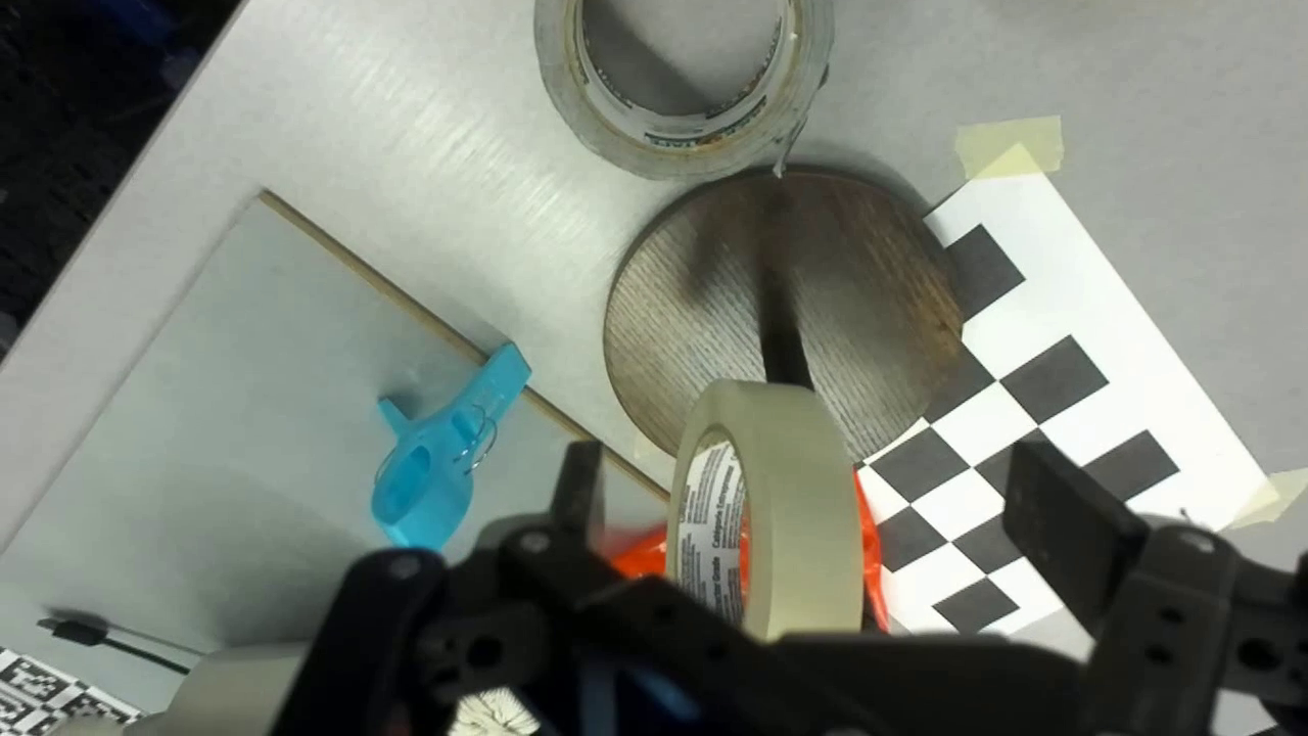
On the horizontal interval spanning the centers of the masking tape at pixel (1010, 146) and the blue clip, which end, left or right, is the blue clip at?

left

To start with the rightmost of the two items in the image, which should the arm pick up, the masking tape or the grey duct tape roll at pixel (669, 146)?

the masking tape

If this photo were rotated 180 degrees, which would then sit nearer the bottom edge, the blue clip or the masking tape?

the masking tape

To help someone find the grey duct tape roll, should I tell them to look right of the blue clip in the image?

yes

